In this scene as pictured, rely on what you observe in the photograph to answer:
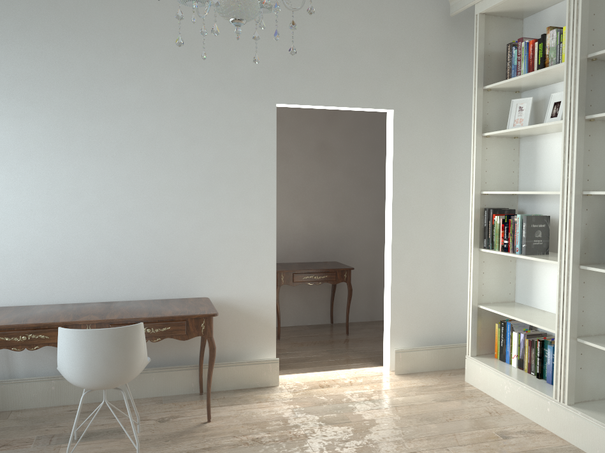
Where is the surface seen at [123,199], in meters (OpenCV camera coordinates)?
(-1.18, -0.18, 3.76)

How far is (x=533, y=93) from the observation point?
13.0 ft

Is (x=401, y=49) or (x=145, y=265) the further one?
(x=401, y=49)

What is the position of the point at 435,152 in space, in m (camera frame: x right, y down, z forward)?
(1.03, -0.57, 4.36)

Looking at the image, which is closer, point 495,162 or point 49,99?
point 49,99

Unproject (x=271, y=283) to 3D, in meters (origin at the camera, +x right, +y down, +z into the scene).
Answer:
(-0.22, 0.41, 4.07)

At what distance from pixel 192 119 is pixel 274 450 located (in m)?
2.18

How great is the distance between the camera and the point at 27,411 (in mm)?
3546

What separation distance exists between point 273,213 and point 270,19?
135cm

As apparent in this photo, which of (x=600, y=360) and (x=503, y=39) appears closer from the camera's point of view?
(x=600, y=360)

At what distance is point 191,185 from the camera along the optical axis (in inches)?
153

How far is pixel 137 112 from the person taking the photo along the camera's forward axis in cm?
375

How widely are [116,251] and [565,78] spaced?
116 inches

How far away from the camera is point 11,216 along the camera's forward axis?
11.8 feet

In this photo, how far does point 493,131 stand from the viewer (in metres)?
4.03

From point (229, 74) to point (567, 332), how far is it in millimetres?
2682

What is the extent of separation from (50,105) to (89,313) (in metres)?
1.36

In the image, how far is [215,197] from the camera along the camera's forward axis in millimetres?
3924

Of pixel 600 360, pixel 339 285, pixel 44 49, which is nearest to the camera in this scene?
pixel 600 360

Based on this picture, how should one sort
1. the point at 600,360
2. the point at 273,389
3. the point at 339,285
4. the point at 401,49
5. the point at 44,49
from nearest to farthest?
the point at 600,360
the point at 44,49
the point at 273,389
the point at 401,49
the point at 339,285

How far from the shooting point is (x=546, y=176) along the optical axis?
383cm

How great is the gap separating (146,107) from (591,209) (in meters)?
2.80

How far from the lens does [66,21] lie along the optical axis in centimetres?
360
